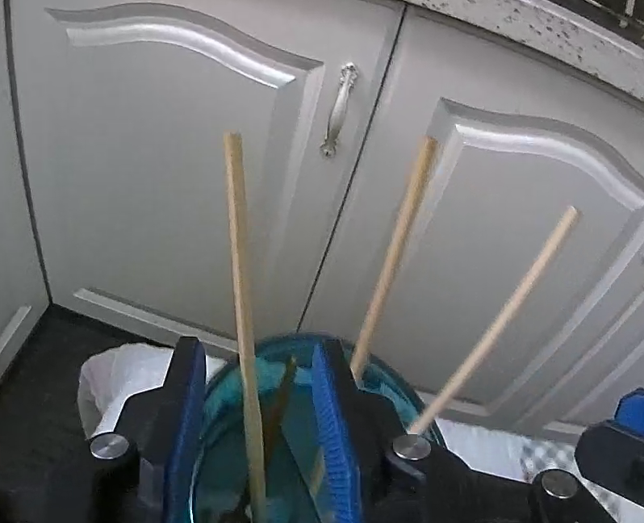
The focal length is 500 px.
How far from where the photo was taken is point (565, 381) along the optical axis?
766 millimetres

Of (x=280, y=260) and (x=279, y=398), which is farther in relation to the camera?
(x=280, y=260)

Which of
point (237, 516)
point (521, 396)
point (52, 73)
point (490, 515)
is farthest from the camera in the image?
point (521, 396)

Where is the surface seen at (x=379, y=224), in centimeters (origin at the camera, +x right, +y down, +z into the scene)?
(7.1, -4.4, 60.6)

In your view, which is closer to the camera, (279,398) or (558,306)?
(279,398)

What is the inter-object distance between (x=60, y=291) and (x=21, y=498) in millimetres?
876

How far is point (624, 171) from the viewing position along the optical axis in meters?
0.496

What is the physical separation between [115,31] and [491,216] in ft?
1.583

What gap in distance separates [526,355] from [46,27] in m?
0.813

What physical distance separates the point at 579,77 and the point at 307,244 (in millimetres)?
391

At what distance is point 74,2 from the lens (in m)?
0.449

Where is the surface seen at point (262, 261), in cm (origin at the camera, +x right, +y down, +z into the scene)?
(-8.1, 0.1, 68.1)

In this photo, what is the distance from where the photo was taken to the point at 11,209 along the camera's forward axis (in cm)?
63.4

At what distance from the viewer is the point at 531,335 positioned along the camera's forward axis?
2.297 feet

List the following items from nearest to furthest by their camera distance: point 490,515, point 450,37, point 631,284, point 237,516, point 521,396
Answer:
point 490,515
point 237,516
point 450,37
point 631,284
point 521,396

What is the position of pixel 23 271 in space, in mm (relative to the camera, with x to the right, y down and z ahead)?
(-494, 22, 723)

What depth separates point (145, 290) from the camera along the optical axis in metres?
0.773

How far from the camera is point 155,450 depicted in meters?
0.080

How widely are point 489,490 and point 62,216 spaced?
29.58 inches

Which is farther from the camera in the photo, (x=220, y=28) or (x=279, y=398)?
(x=220, y=28)

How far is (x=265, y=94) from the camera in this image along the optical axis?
0.507 metres

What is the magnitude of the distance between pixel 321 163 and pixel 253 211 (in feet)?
0.387

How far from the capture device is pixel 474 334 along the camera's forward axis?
2.347 feet
